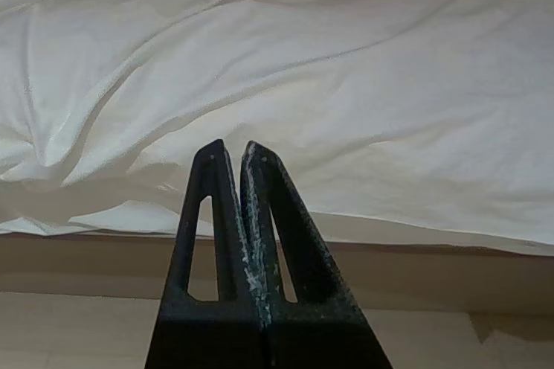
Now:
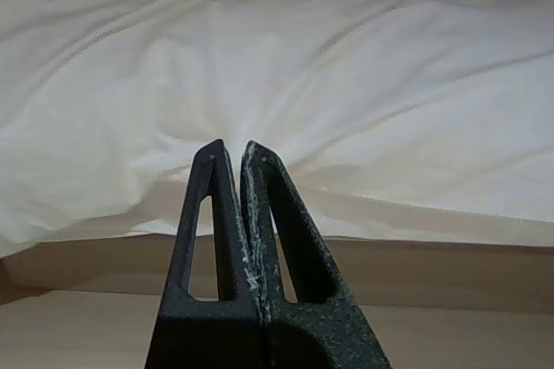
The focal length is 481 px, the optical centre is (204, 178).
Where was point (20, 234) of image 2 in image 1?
out of view
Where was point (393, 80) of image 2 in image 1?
[204, 79]
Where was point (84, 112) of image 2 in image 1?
out of view
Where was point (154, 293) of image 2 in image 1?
[55, 292]
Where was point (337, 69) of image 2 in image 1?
[150, 68]
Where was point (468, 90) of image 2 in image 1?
[274, 88]
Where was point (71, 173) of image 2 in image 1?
out of view
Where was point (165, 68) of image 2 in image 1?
out of view
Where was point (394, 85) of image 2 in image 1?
[205, 83]
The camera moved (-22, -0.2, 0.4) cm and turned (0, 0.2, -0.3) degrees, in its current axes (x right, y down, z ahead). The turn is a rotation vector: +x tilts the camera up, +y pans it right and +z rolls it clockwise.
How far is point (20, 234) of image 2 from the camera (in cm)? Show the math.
Match in image 1: out of view, so can't triangulate
Depth by eye ≈ 66.5 cm
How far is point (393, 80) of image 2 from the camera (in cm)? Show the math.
Match in image 1: (204, 79)
Lens distortion: small
Corrected for the turn = (204, 79) rotated by (0, -0.2, 0.3) degrees = (203, 79)
Disparity in x = 203 − 393 = -190 px
Pixels from centre = 203 − 204 = -1 px
Depth = (focal length × move right − pixels from centre × move ahead) ÷ disparity = (481 × (-22) − (-1) × 0.4) ÷ (-190) = (-10582 − (-0.4)) ÷ (-190) = -10581.6 ÷ (-190) = 55.7 cm
